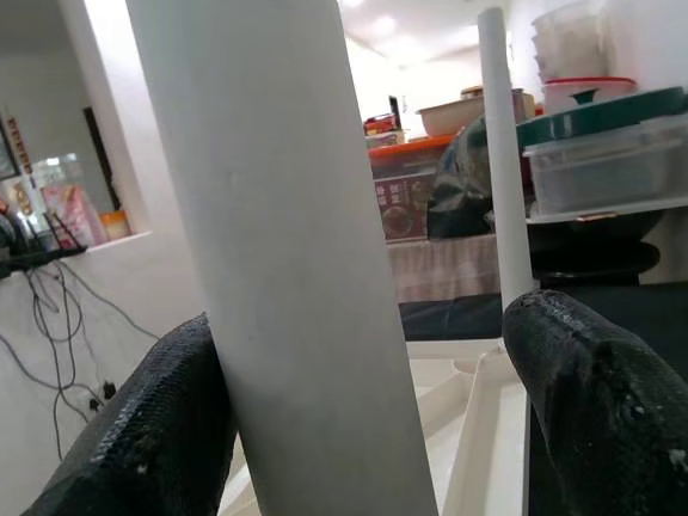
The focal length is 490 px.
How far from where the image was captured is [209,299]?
0.08 m

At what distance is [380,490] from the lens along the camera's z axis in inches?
3.15

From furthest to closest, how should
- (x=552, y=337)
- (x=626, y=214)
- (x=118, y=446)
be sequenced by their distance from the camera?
(x=626, y=214)
(x=552, y=337)
(x=118, y=446)

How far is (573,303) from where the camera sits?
88mm

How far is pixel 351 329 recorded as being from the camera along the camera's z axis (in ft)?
0.25

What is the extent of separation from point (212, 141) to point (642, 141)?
1.02 metres

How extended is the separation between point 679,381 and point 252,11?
0.250 ft

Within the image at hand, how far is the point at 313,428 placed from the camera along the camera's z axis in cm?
7.5

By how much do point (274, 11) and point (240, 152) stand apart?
2.0 cm

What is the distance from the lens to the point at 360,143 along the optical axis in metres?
0.08

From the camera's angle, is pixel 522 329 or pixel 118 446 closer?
pixel 118 446

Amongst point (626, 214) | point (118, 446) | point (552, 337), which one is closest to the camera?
point (118, 446)

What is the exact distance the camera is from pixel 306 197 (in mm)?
71

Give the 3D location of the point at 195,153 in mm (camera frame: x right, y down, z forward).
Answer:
(-22, -15, 71)

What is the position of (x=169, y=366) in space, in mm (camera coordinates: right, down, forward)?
(-25, 16, 70)

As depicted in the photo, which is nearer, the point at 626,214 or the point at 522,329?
the point at 522,329

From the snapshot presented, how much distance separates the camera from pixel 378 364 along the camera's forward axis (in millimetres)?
78

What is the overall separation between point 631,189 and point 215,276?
1020mm

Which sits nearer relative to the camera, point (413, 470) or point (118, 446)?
point (118, 446)

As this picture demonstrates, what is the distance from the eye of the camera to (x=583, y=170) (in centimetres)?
93.8

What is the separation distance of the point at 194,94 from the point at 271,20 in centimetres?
1.5

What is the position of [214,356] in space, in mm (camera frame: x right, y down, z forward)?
(-21, 16, 77)

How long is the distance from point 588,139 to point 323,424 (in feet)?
3.28
